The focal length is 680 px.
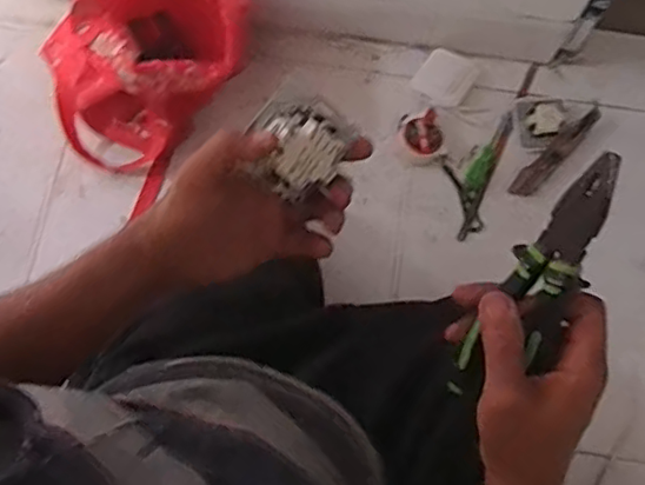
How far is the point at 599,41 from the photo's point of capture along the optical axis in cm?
101.8

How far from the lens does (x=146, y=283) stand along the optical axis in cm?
46.6

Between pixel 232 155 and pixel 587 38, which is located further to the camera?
pixel 587 38

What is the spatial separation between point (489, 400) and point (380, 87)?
68.5cm

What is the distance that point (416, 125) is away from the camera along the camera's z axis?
3.137ft

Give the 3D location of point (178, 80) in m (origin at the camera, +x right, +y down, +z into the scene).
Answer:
(-0.175, -0.197, 0.826)

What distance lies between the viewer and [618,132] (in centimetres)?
97.5

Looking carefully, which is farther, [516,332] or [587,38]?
[587,38]

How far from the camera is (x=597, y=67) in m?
1.001

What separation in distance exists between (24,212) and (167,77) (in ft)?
0.999

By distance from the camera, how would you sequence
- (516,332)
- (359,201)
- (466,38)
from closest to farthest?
(516,332)
(359,201)
(466,38)

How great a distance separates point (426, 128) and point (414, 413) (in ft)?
1.497

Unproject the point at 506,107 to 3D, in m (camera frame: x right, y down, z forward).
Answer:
(0.268, -0.196, 0.987)

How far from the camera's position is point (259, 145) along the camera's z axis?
1.378 feet

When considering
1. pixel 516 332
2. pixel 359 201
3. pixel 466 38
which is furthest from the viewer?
pixel 466 38

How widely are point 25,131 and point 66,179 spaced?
9.4 cm

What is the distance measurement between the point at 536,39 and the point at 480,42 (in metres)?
0.082

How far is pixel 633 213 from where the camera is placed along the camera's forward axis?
953 millimetres

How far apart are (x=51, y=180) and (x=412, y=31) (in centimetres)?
58.3

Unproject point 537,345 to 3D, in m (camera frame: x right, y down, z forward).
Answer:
(0.126, 0.060, 0.399)

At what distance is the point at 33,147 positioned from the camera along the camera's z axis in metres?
0.966

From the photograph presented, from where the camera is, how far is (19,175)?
957 millimetres

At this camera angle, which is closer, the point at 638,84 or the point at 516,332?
the point at 516,332
